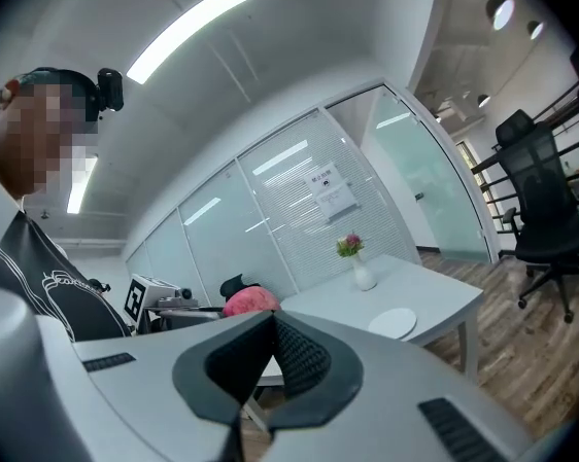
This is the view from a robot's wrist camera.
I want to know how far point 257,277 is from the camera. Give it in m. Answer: Its depth is about 1.53 meters.
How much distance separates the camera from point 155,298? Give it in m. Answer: I'd say 0.17 meters.
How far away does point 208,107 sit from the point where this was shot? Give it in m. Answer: That's 1.88 meters.
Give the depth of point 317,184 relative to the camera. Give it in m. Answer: 1.43 meters from the camera.
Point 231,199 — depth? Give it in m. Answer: Estimated at 1.65 meters.
